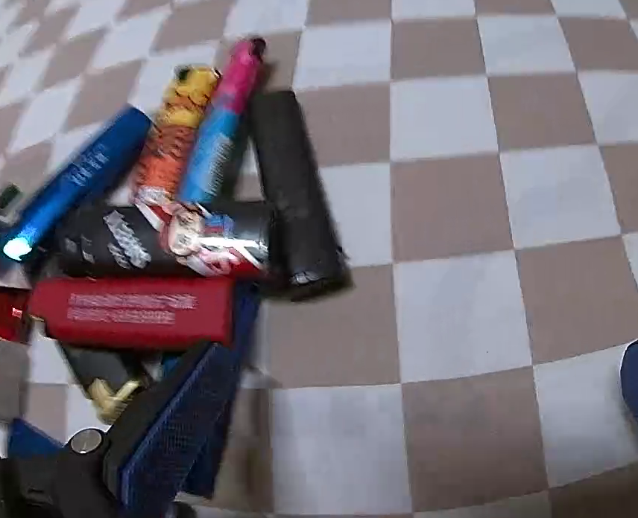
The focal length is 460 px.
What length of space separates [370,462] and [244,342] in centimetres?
5.1

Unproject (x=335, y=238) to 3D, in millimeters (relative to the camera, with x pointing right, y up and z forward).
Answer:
(5, 6, 146)

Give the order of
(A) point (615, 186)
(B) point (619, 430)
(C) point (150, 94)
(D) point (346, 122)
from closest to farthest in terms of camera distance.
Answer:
(B) point (619, 430), (A) point (615, 186), (D) point (346, 122), (C) point (150, 94)

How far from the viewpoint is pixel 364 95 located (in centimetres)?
17.0

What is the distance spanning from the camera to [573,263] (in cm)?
13.1

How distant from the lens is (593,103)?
0.494ft

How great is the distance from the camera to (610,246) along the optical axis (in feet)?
0.43

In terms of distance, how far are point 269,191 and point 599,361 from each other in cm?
11.9

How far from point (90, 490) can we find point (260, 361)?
7.8cm

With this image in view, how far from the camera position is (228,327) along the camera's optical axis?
0.13 metres

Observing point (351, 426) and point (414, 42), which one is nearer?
point (351, 426)

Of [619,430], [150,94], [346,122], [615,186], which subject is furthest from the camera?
[150,94]

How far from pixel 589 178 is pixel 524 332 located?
0.06 metres

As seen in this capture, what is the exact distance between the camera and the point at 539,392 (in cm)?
11.9

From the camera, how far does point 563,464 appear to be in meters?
0.11

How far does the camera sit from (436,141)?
0.16m

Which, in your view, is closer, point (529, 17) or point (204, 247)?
point (204, 247)

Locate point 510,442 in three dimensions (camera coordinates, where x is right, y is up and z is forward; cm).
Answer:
(5.2, -5.4, 11.6)

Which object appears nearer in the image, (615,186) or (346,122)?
(615,186)

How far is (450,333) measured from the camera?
0.13 m

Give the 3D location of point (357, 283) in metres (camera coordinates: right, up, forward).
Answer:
(0.012, -0.008, 0.143)

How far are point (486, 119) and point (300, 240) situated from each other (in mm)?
82

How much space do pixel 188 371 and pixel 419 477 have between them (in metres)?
0.07
